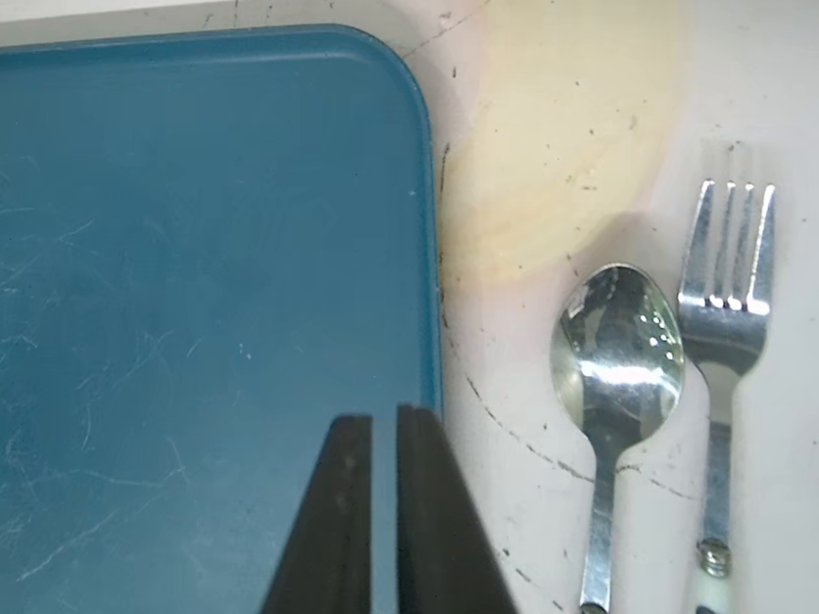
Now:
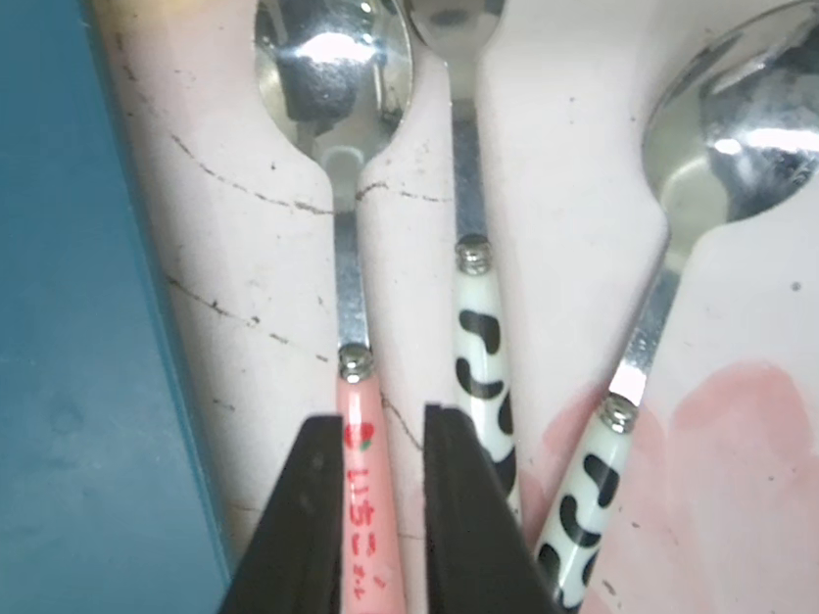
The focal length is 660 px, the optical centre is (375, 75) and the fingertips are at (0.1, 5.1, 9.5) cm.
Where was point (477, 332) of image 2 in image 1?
out of view
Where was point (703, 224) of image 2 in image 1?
out of view
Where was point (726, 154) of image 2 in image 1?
out of view
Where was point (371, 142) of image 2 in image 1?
[639, 436]
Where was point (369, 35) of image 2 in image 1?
[656, 361]
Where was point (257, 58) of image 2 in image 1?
[558, 349]
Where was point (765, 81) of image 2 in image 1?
out of view
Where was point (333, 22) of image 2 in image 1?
[630, 345]
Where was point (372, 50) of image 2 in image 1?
[656, 372]
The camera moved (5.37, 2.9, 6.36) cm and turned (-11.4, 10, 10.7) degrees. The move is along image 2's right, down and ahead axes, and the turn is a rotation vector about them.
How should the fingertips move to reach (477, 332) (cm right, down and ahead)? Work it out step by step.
Same point in image 1: out of view, so can't triangulate
Estimated depth ≈ 15.1 cm
Right of the camera ≈ 2.3 cm
Down from the camera ≈ 5.5 cm
Offset = (right, down, depth) − fingertips = (2.3, 5.5, 15.1) − (0.1, 5.1, 9.5) = (2.2, 0.4, 5.6) cm
Between the fingers? no
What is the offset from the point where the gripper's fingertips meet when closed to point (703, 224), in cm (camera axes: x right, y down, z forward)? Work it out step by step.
Same point in image 1: out of view, so can't triangulate
Estimated depth ≈ 14.7 cm
Right of the camera ≈ 7.3 cm
Down from the camera ≈ 3.1 cm
Offset = (right, down, depth) − fingertips = (7.3, 3.1, 14.7) − (0.1, 5.1, 9.5) = (7.2, -2.0, 5.2) cm
Between the fingers? no
